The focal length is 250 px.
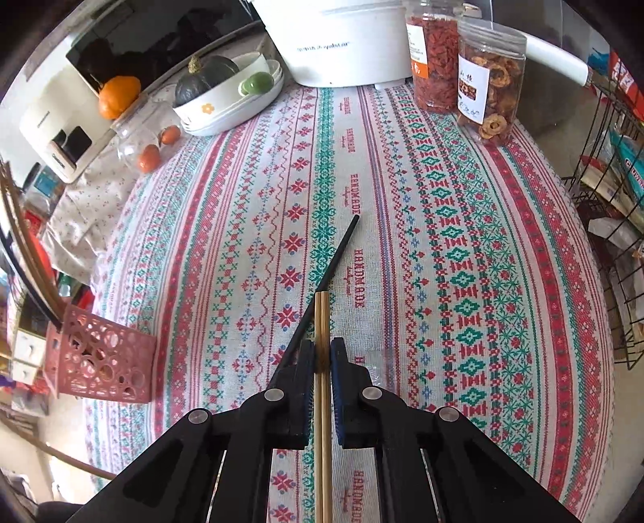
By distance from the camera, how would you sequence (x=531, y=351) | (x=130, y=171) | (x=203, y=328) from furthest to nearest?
(x=130, y=171) → (x=203, y=328) → (x=531, y=351)

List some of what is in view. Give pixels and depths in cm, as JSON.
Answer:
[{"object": "worktop", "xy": [462, 241], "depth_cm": 14.7}]

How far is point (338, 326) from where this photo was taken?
0.15m

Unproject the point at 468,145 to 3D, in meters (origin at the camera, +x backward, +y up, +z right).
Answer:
(-0.173, 0.127, 0.133)

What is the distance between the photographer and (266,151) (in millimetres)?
238

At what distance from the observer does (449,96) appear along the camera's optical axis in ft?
0.55

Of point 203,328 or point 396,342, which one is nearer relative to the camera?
point 396,342

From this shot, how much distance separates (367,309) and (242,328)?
89 mm

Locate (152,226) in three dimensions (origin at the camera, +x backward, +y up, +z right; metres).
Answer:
(-0.254, 0.072, -0.217)

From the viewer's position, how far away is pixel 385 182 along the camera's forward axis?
0.18 meters

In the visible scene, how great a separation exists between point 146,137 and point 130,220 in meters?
0.15

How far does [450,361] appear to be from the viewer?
0.12m

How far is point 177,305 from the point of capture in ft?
0.65

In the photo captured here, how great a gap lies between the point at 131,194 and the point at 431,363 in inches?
19.58

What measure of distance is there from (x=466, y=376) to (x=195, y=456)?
136 mm

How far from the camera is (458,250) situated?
0.15 meters

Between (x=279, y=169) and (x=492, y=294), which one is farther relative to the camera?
(x=279, y=169)

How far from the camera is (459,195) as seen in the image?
6.32 inches
